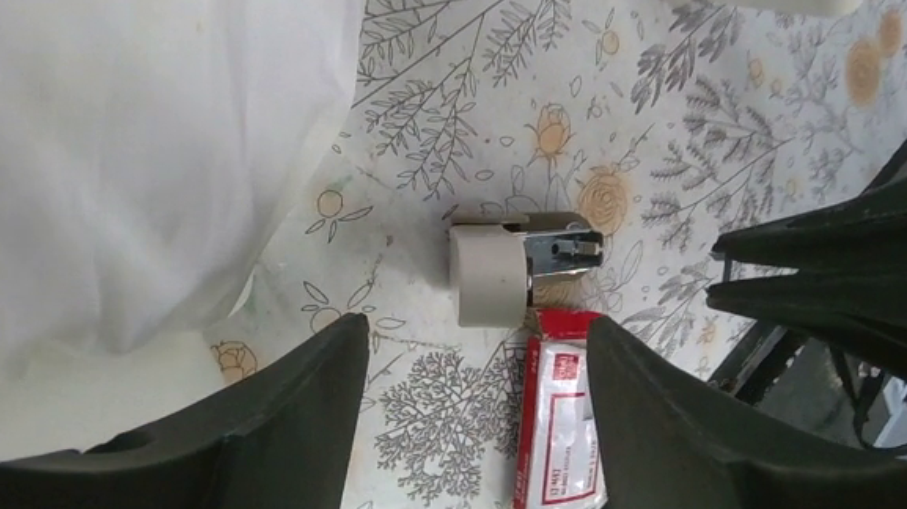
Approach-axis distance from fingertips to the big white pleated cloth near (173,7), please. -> 4.3cm.
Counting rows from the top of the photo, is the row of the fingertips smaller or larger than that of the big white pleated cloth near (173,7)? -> Larger.
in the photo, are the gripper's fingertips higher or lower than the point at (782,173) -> Lower.
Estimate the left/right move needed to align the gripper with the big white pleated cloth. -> Left 6.4cm.
